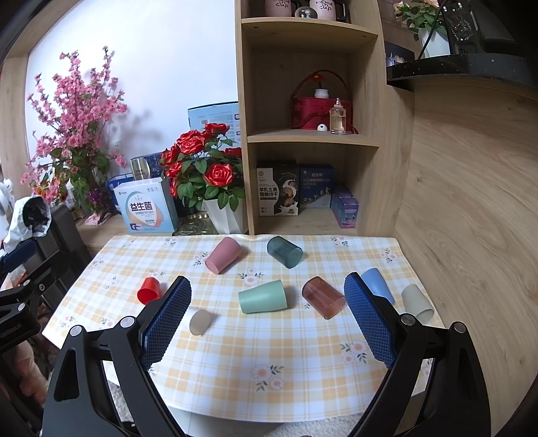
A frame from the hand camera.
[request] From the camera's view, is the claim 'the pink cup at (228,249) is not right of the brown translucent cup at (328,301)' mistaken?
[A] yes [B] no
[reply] [B]
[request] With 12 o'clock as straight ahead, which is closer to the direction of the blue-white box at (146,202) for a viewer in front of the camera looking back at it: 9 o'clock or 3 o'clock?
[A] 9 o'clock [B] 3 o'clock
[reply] [B]
